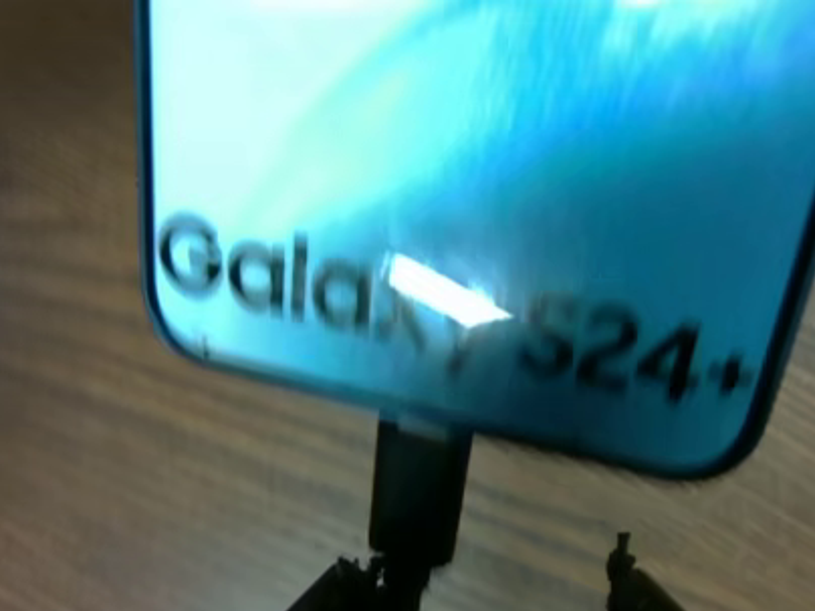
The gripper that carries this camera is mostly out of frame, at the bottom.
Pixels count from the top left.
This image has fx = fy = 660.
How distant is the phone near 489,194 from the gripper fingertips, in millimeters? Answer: 59 mm
